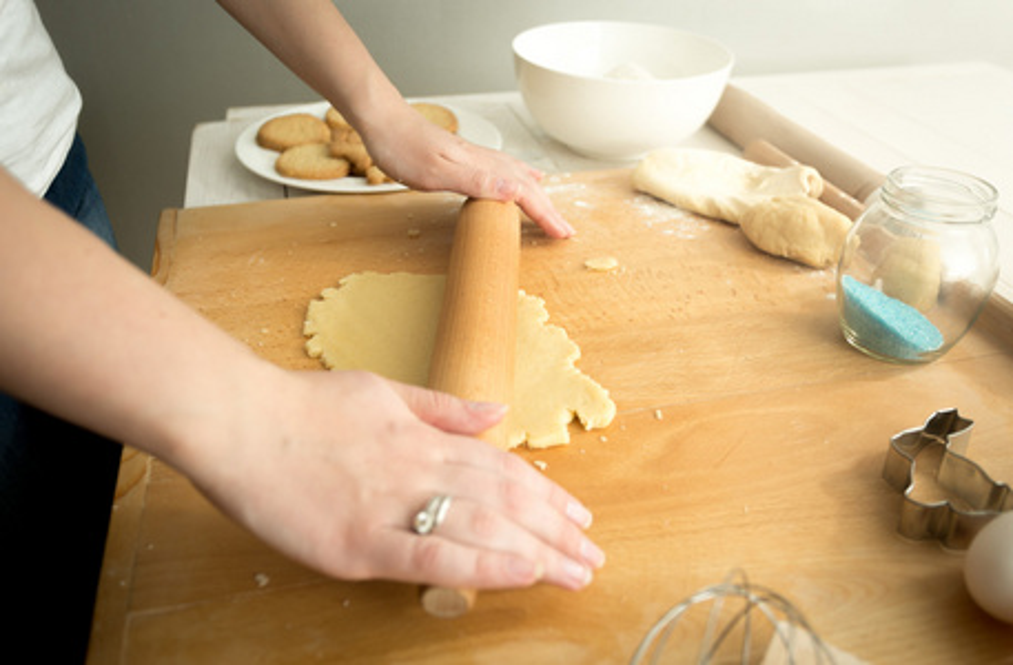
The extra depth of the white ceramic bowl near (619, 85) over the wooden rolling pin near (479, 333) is 24.3 cm.
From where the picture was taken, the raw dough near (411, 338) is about 83.1 cm away.
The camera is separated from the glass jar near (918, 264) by 80.2 cm.
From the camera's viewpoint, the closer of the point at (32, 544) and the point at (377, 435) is the point at (377, 435).
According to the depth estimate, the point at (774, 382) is 80.3 cm from the camera.
